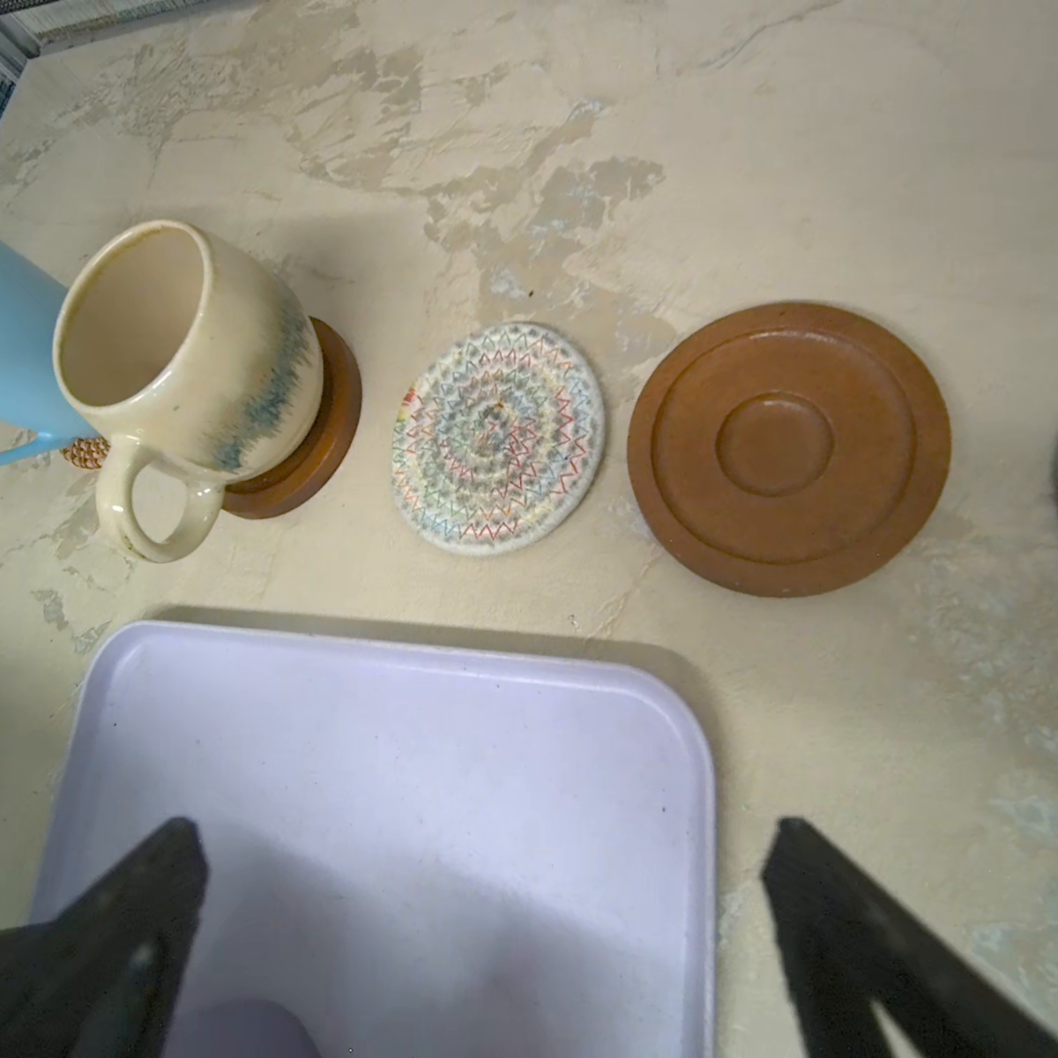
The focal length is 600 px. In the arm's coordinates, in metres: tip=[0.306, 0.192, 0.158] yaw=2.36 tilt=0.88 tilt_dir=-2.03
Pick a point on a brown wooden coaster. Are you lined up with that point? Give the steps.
Brown wooden coaster: at (791, 435)
Where the gripper would land if it went straight down: (622, 807)
Error right in the picture ≈ 0.075 m
Error up in the picture ≈ 0.126 m
Picture right, in the arm's axes = (cos(yaw), sin(yaw)) = (cos(2.36), sin(2.36)) = (-0.710, 0.704)
Picture up, in the arm's axes = (-sin(yaw), cos(yaw)) = (-0.704, -0.710)
Move = error right · picture right + error up · picture up = 0.075 · (-0.710, 0.704) + 0.126 · (-0.704, -0.710) = (-0.142, -0.037) m
Target = tip + move = (0.306, 0.192) + (-0.142, -0.037) = (0.164, 0.155) m
Length of the move = √((-0.142)² + (-0.037)²) = 0.147 m
Lined up (within 0.02 m)? 0.147 ≥ 0.02, so no
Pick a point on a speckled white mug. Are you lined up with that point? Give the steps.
Speckled white mug: at (186, 343)
Where the gripper would land if it went straight down: (622, 807)
Error right in the picture ≈ -0.140 m
Error up in the picture ≈ 0.154 m
Picture right, in the arm's axes = (cos(yaw), sin(yaw)) = (cos(2.36), sin(2.36)) = (-0.710, 0.704)
Picture up, in the arm's axes = (-sin(yaw), cos(yaw)) = (-0.704, -0.710)
Move = error right · picture right + error up · picture up = -0.140 · (-0.710, 0.704) + 0.154 · (-0.704, -0.710) = (-0.009, -0.208) m
Target = tip + move = (0.306, 0.192) + (-0.009, -0.208) = (0.297, -0.016) m
Length of the move = √((-0.009)² + (-0.208)²) = 0.208 m
Lined up (within 0.02 m)? 0.208 ≥ 0.02, so no
